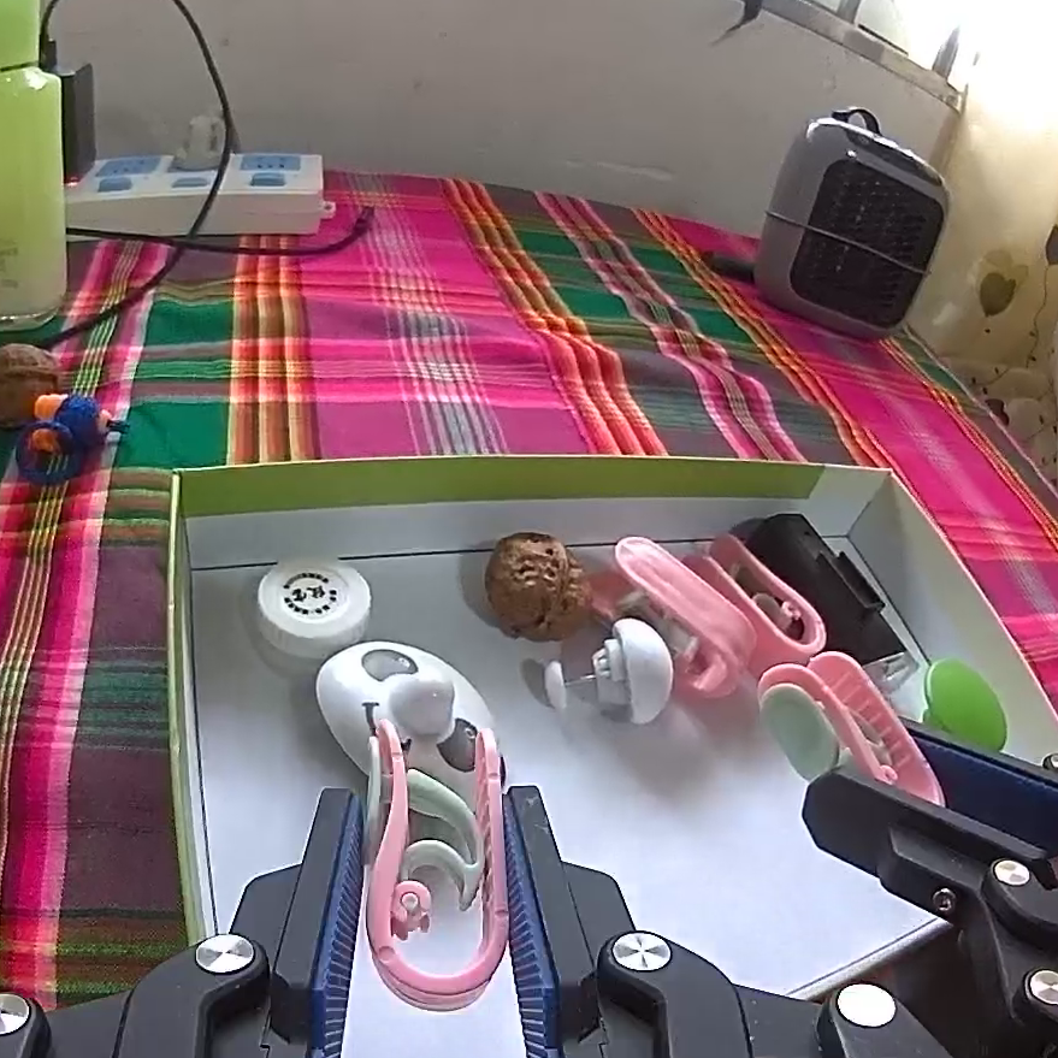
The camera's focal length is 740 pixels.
Is the rough brown nut at (537, 583) less wide than 6 cm?
Options: Yes | No
Answer: Yes
For the box at (684, 805) to end up at the green bottle at (3, 122), does it shift right or left?
Options: left | right
Answer: left
In this image, would the rough brown nut at (537, 583) be right or left of the green bottle at (3, 122)?
Options: right | left
Answer: right
With respect to the picture, does the box at (684, 805) head down or up to reach the green bottle at (3, 122)?
Options: down | up
Answer: up
